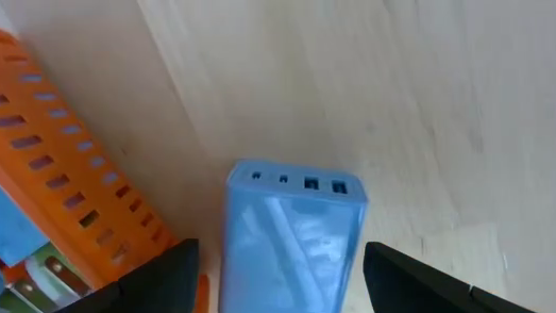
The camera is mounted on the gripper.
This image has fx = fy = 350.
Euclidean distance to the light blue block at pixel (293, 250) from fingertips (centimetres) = 0.7
